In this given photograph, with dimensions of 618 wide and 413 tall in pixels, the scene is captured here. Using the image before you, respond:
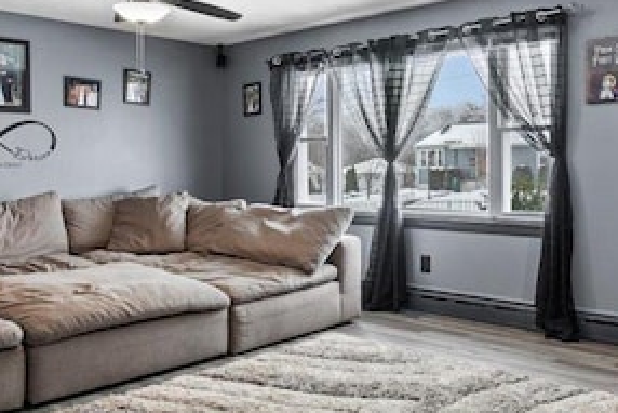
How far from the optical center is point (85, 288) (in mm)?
3733

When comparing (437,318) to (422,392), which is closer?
(422,392)

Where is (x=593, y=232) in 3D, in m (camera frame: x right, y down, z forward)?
(1.80, 0.16, 4.27)

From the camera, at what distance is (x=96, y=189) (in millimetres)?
5938

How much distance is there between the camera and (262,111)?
640 cm

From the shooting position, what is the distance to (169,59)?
6420mm

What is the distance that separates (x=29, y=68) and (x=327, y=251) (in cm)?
284

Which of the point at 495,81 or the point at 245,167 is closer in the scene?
the point at 495,81

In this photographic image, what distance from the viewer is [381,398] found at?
3.24 m

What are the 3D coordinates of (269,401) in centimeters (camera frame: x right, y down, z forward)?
(-18, 90, 325)

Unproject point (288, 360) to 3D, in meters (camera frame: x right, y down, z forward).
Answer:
(-0.11, 0.85, 3.90)

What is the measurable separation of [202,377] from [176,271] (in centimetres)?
113

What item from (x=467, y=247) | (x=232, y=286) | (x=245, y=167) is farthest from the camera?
(x=245, y=167)

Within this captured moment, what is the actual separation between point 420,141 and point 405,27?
0.90 meters

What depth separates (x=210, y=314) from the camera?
3.96 metres

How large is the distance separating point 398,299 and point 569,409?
2.23 metres

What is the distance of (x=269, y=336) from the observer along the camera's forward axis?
14.0 feet

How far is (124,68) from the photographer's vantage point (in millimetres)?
6070

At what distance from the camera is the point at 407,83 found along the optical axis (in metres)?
5.20

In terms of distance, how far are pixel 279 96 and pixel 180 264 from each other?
6.64 ft

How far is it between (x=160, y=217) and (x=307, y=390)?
2.53 m

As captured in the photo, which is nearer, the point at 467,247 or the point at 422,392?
the point at 422,392

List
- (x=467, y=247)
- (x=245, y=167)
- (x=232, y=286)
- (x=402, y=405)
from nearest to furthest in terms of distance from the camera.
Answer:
(x=402, y=405)
(x=232, y=286)
(x=467, y=247)
(x=245, y=167)
